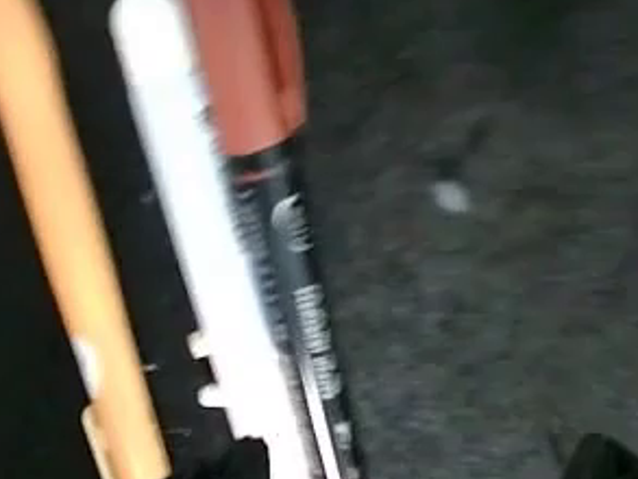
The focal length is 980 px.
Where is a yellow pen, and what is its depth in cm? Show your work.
Location: (57, 223)
Edge pixels: (30, 229), (99, 209)
Span in the image = √((99 - 30)² + (229 - 209)²) = 72 px
Real span ≈ 1.4 cm
Distance = focal length · real span / span in the image = 980 · 1.4 / 72 = 19.1 cm
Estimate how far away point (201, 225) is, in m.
0.190
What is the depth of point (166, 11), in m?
0.174
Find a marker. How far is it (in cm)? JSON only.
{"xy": [266, 133], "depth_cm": 18.1}
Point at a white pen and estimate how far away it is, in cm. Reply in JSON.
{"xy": [201, 264], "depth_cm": 19.3}
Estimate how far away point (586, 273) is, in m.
0.198
